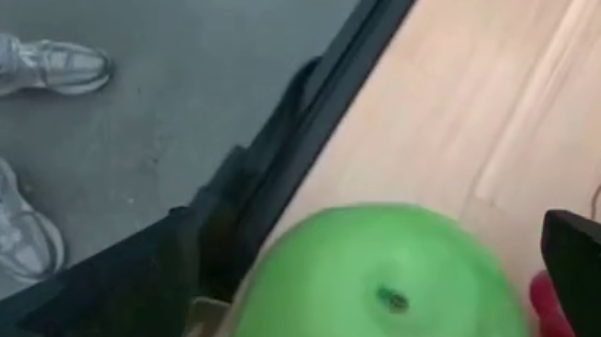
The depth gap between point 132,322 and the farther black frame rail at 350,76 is 10.7 centimetres.
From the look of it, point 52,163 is 93.9 centimetres from the camera.
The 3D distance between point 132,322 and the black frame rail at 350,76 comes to 12.9 centimetres.
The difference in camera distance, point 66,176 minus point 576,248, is 84.1 centimetres.
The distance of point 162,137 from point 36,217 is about 24.4 centimetres.
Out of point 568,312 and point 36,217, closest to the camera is point 568,312.
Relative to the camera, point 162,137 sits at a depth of 94.0 centimetres.
